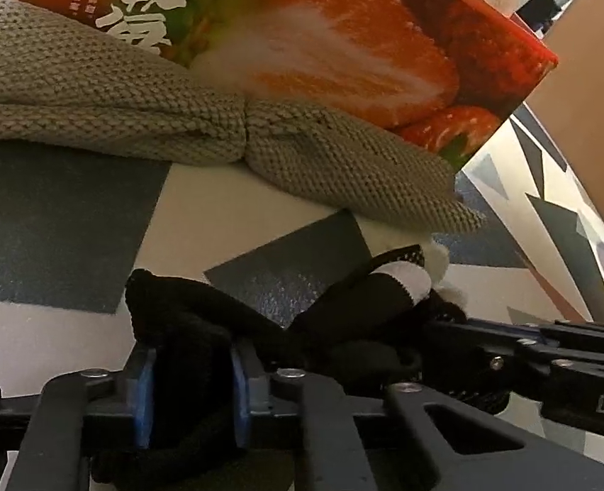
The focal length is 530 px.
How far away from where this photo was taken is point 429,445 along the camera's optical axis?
78mm

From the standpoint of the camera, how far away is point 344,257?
275 mm

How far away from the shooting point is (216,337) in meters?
0.137

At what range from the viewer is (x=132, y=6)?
0.206 meters

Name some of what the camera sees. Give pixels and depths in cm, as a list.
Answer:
- green knit cloth (128, 100): 20.4 cm

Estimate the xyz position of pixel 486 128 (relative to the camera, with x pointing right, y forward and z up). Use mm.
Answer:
(128, 339, 76)

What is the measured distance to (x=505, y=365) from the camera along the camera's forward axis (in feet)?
0.602

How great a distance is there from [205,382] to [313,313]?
0.070 metres

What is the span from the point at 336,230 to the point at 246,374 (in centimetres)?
17.5

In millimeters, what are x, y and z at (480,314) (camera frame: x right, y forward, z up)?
(112, 316, -43)

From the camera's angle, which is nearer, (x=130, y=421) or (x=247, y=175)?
(x=130, y=421)

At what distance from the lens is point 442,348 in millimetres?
208

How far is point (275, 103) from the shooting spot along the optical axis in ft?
0.832

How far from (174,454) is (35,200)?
118 millimetres

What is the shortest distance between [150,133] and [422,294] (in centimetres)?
13.6

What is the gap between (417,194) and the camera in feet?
0.935

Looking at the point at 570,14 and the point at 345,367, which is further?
the point at 570,14

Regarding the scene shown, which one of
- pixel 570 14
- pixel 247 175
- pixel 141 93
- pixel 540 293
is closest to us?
pixel 141 93
